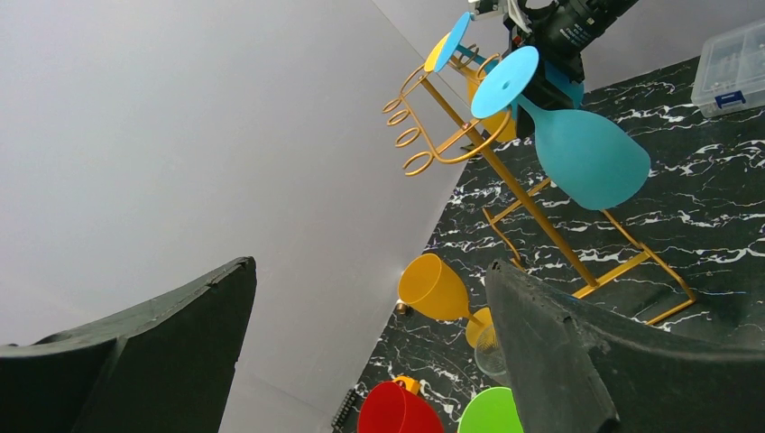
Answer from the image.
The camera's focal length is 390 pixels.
Input: What direction, left or right, puts the gripper in line with the green cup?
Output: Right.
Input: How far should I advance the hand so its fingertips are level with the green cup (inches)?
Output: 0.6 inches.
